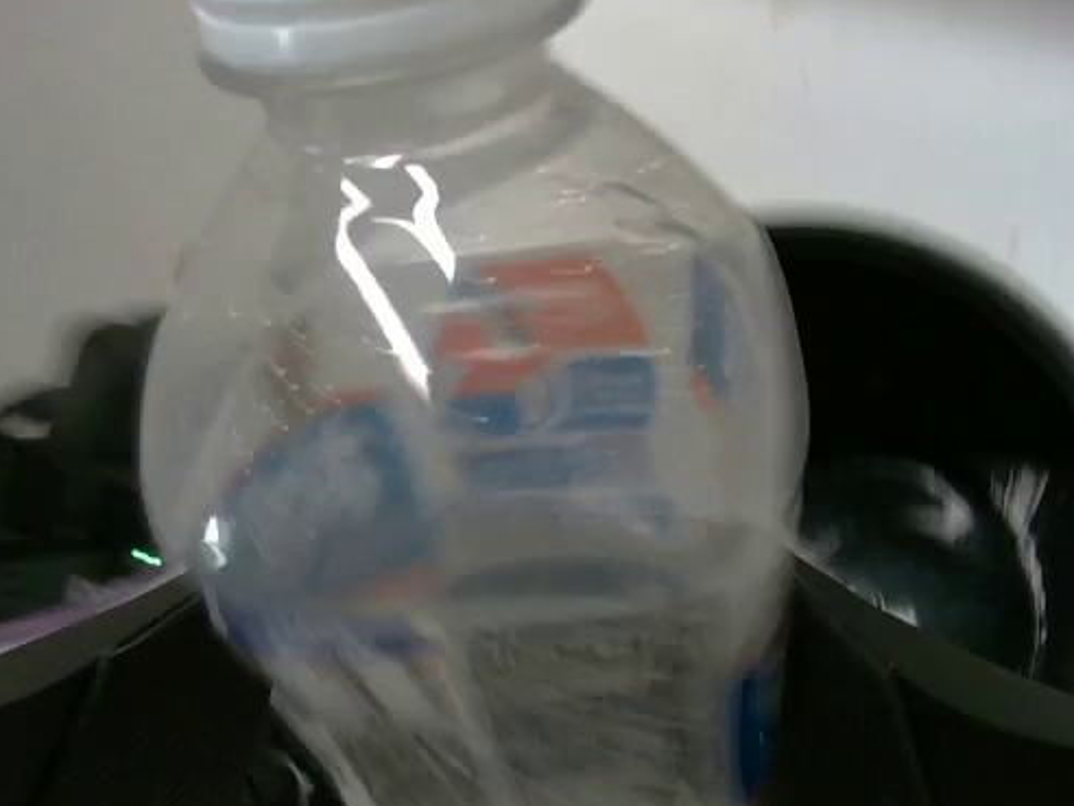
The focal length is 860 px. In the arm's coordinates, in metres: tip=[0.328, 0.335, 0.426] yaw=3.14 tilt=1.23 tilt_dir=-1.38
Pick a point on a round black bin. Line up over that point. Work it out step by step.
Round black bin: pixel (1018, 461)
Where the gripper would land: (878, 661)
Offset right in the picture ≈ 0.084 m
Offset up in the picture ≈ 0.063 m
Picture right, in the arm's axes = (cos(yaw), sin(yaw)) = (cos(3.14), sin(3.14)) = (-1.000, 0.002)
Picture up, in the arm's axes = (-sin(yaw), cos(yaw)) = (-0.002, -1.000)
Move = offset right × picture right + offset up × picture up = 0.084 × (-1.000, 0.002) + 0.063 × (-0.002, -1.000) = (-0.084, -0.063) m
Target = tip + move = (0.328, 0.335) + (-0.084, -0.063) = (0.244, 0.272) m
Distance to move = √((-0.084)² + (-0.063)²) = 0.105 m
Already lined up (within 0.02 m)? 0.105 ≥ 0.02, so no
